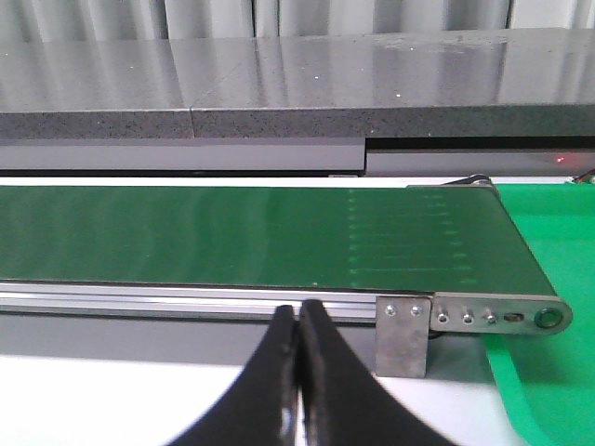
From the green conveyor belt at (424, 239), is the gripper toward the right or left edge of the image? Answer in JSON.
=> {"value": "left"}
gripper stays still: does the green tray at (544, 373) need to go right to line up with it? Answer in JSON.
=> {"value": false}
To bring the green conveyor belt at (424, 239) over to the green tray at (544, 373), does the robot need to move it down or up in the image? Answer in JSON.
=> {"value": "down"}
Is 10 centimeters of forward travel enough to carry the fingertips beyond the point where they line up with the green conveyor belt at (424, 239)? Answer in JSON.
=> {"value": false}
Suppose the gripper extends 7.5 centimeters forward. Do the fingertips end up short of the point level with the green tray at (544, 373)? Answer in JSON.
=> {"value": true}
